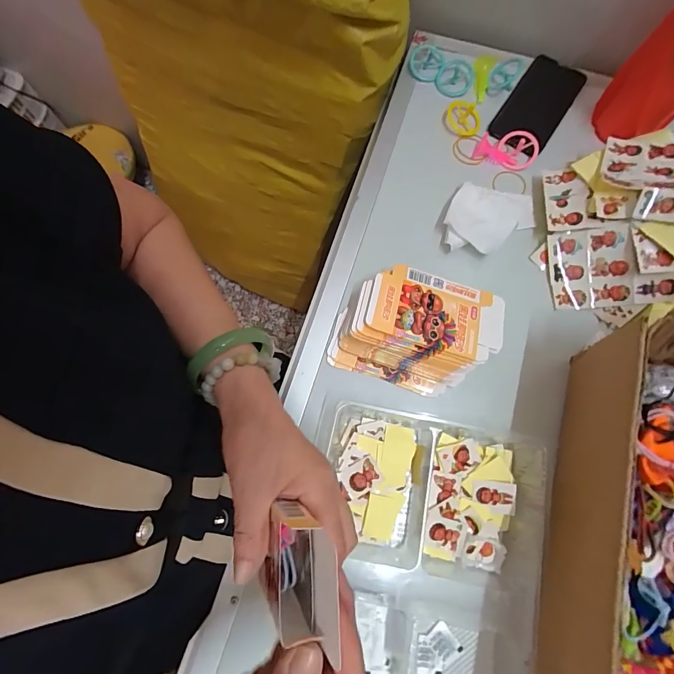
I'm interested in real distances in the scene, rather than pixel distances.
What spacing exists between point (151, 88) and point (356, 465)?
28.17 inches

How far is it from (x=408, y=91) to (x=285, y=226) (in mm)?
380

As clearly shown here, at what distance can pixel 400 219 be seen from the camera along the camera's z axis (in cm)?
56.8

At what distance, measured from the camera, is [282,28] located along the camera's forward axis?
45.3cm

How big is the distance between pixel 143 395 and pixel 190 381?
0.106 ft

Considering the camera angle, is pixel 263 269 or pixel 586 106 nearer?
pixel 586 106

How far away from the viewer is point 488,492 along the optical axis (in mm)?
356

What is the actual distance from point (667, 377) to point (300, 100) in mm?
560

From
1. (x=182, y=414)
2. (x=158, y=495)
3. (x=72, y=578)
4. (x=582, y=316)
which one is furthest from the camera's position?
(x=582, y=316)

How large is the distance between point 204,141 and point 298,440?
0.661 m

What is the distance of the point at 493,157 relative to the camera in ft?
1.549

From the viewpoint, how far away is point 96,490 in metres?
0.188

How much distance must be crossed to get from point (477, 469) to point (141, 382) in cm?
31.7

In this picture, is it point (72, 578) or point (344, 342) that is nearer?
point (72, 578)

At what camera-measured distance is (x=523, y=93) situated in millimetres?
502

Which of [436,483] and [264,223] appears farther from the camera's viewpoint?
[264,223]

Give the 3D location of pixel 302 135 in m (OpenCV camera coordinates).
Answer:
(-0.056, -0.326, 0.583)

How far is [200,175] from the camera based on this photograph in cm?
77.1

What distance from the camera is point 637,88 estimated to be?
0.415m

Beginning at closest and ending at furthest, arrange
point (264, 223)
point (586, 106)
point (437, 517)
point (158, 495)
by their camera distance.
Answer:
point (158, 495) < point (437, 517) < point (586, 106) < point (264, 223)

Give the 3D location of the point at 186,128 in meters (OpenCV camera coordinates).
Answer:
(-0.283, -0.393, 0.676)

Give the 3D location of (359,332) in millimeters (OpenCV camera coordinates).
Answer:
(22, -4, 361)

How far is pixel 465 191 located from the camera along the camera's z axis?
0.447 m
